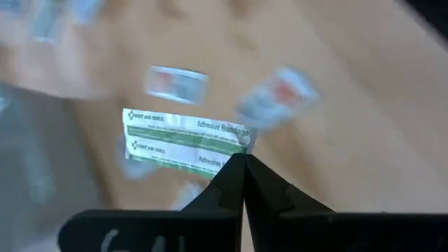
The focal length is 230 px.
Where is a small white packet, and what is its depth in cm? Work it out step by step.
Pixel: (285, 94)
Edge pixels: (246, 124), (306, 78)
Apparent size = √((306 − 246)² + (124 − 78)²) = 76 px
Real size ≈ 6.0 cm
Distance from the camera = focal length × real size / apparent size = 230 × 6.0 / 76 = 18.2 cm
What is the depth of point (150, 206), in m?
0.237
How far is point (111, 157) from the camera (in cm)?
26.6
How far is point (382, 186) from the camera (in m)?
0.150
